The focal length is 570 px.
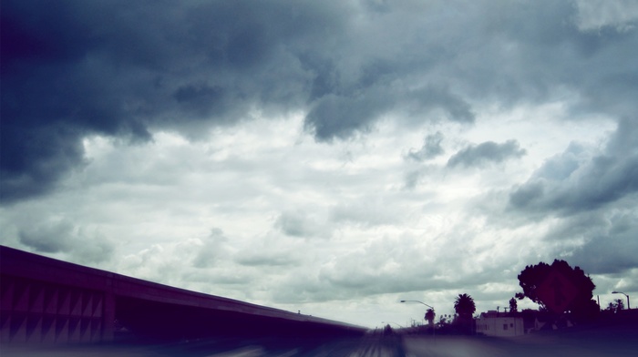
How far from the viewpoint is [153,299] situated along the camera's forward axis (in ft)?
146

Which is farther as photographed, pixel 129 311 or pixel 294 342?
pixel 294 342

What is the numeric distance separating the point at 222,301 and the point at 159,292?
23.1 meters

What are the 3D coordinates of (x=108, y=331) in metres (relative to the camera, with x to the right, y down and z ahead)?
(-11.99, 8.71, 32.53)

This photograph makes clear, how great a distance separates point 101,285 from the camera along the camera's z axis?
3262 centimetres

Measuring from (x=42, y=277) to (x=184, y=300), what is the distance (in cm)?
2966

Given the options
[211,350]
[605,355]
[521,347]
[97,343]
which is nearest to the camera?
[97,343]

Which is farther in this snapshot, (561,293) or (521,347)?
(521,347)

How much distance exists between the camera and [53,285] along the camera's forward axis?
89.0ft

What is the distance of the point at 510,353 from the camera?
51.0 m

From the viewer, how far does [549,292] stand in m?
25.8

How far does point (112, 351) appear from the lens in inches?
753

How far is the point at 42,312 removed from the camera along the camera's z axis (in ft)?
86.2

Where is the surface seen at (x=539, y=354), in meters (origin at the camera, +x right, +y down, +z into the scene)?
(18.94, 15.18, 49.06)

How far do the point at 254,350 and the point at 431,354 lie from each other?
19.4 meters

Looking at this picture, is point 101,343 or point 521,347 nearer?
point 101,343

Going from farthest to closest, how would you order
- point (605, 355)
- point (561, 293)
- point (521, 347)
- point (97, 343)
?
point (521, 347) → point (605, 355) → point (561, 293) → point (97, 343)

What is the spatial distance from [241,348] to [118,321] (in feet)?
95.4

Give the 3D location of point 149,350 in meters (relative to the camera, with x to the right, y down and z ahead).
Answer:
(-7.01, 7.13, 23.66)

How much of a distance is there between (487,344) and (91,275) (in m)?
54.1

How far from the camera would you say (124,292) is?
37.3 meters

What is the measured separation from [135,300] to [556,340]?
55755mm

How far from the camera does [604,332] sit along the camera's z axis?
72.5 metres
